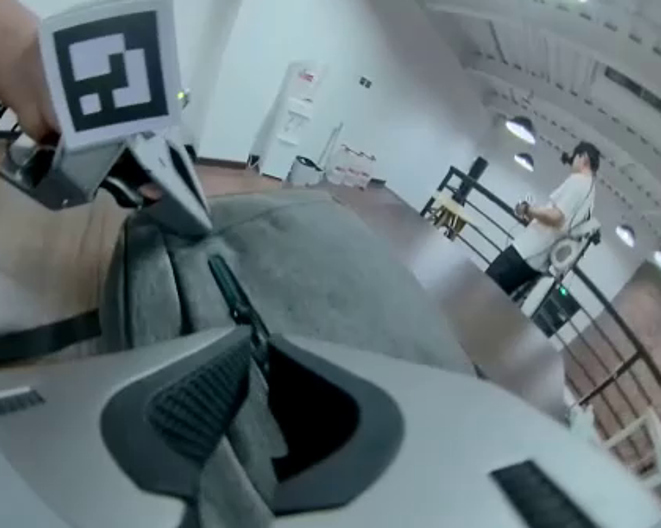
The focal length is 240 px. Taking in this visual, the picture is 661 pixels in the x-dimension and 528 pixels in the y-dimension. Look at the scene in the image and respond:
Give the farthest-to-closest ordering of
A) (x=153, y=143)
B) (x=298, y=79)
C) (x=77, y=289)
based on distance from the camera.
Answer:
(x=298, y=79)
(x=77, y=289)
(x=153, y=143)

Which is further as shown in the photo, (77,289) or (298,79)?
(298,79)

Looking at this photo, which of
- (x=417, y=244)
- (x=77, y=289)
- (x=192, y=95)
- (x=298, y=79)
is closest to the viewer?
(x=77, y=289)

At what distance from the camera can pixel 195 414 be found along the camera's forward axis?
0.069 metres

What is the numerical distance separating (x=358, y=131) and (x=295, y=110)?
4.119 ft

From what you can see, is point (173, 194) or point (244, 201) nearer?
point (173, 194)

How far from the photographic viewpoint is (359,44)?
79.73 inches

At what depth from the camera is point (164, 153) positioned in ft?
0.407

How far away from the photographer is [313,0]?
4.594 ft

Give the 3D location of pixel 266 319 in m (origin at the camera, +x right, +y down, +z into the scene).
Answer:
(-0.039, 0.036, 0.148)

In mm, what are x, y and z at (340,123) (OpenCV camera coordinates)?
(209, -1763, 2701)

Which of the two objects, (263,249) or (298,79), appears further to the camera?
(298,79)

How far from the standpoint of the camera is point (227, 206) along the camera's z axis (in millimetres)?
234

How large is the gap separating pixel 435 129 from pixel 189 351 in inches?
188.85

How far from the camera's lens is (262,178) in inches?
90.06

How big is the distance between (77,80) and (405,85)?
3.881 meters

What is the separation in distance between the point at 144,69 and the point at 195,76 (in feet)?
7.453

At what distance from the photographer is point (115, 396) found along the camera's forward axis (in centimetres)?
4.4

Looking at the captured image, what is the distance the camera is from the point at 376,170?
3.734 meters

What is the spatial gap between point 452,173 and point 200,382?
11.288 ft

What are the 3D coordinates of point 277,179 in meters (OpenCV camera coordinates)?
(-0.565, -0.934, 2.458)

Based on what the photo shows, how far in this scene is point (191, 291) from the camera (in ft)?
0.479

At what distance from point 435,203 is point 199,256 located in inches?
129.68
